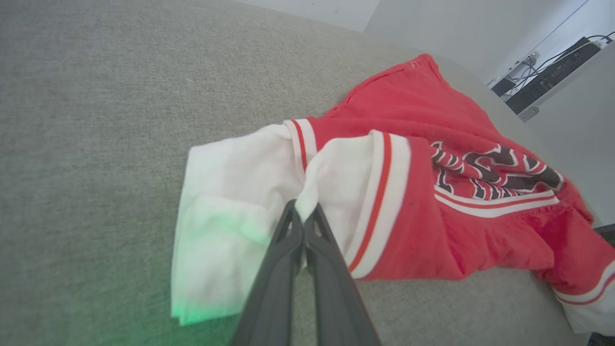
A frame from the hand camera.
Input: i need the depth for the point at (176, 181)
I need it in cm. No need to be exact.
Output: 11 cm
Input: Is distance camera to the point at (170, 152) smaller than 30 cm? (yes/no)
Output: yes
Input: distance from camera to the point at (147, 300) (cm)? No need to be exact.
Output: 9 cm
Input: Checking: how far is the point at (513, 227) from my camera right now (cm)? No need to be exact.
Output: 17 cm
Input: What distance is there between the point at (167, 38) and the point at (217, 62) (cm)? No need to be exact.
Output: 4 cm
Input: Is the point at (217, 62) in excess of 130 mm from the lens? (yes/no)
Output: yes
